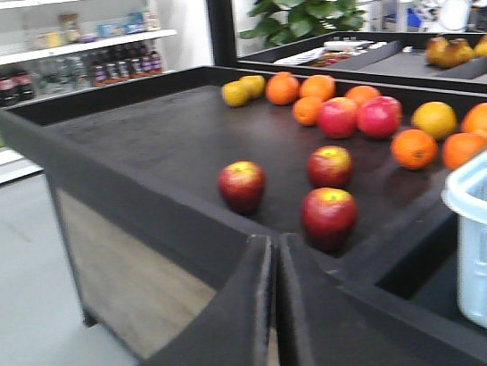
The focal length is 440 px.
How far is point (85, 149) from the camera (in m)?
0.873
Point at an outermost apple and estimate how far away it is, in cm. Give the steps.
Position in the image: (243, 178)
Edges: (218, 187), (264, 187)
Size in the image = 264 − 218 = 46 px
Real size ≈ 7.2 cm
Depth = focal length × real size / size in the image = 440 × 7.2 / 46 = 68.9 cm
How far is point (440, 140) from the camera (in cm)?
93.9
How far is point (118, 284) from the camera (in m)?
1.140
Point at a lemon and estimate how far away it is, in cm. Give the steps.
Position in the image: (435, 117)
Edges: (418, 107), (454, 130)
Size in the image = √((454 − 418)² + (130 − 107)²) = 43 px
Real size ≈ 8.6 cm
Depth = focal length × real size / size in the image = 440 × 8.6 / 43 = 88.0 cm
